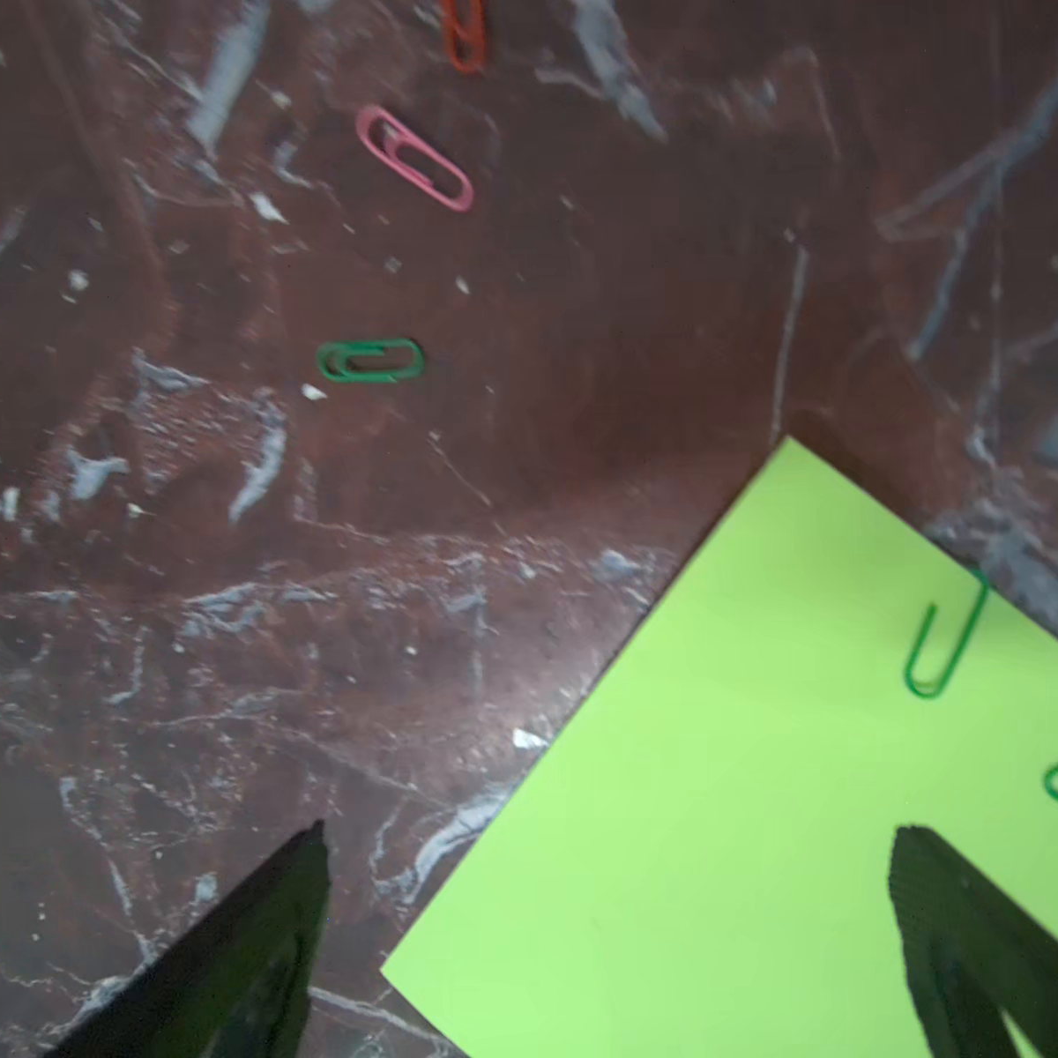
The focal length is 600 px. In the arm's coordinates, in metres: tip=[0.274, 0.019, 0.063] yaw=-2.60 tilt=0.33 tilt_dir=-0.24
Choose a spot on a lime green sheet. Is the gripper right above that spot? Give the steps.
Lime green sheet: pixel (784, 823)
Where the gripper would land: (663, 691)
Gap right in the image: about 0.031 m
Gap up in the image: about -0.030 m
Image right, in the arm's axes = (cos(yaw), sin(yaw)) = (cos(-2.60), sin(-2.60)) = (-0.857, -0.516)
Image up, in the arm's axes = (-sin(yaw), cos(yaw)) = (0.516, -0.857)
Move = gap right * image right + gap up * image up = 0.031 * (-0.857, -0.516) + (-0.030) * (0.516, -0.857) = (-0.042, 0.010) m
Target = tip + move = (0.274, 0.019) + (-0.042, 0.010) = (0.232, 0.029) m
Distance to move = sqrt((-0.042)^2 + 0.010^2) = 0.043 m
Lined up (within 0.02 m)? 0.043 >= 0.02, so no
